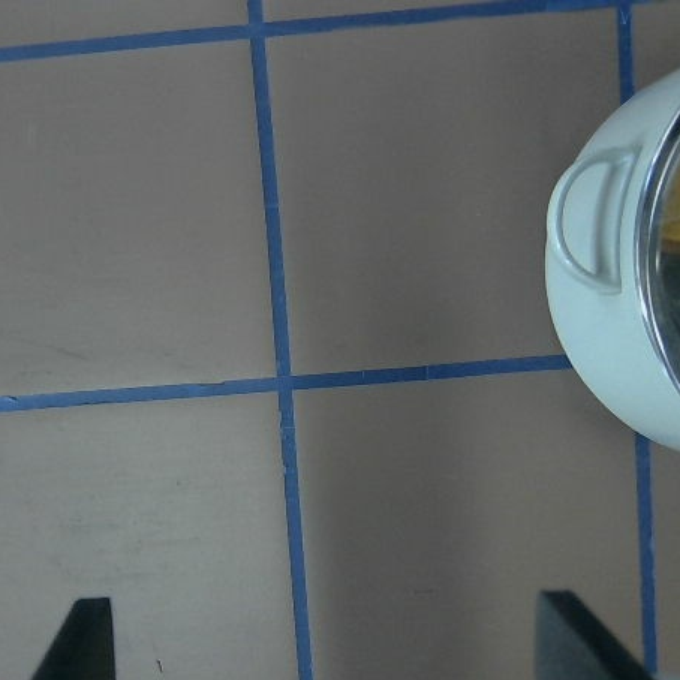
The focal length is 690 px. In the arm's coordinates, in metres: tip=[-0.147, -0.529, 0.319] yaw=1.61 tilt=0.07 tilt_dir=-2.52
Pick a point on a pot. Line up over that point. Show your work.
Pot: at (599, 301)
Where the gripper would land: (302, 424)
Error right in the image: about 0.156 m
Error up in the image: about 0.079 m
Image right, in the arm's axes = (cos(yaw), sin(yaw)) = (cos(1.61), sin(1.61)) = (-0.039, 0.999)
Image up, in the arm's axes = (-sin(yaw), cos(yaw)) = (-0.999, -0.039)
Move = error right * image right + error up * image up = 0.156 * (-0.039, 0.999) + 0.079 * (-0.999, -0.039) = (-0.085, 0.153) m
Target = tip + move = (-0.147, -0.529) + (-0.085, 0.153) = (-0.232, -0.376) m
Distance to move = sqrt((-0.085)^2 + 0.153^2) = 0.175 m
Already lined up (within 0.02 m)? 0.175 >= 0.02, so no
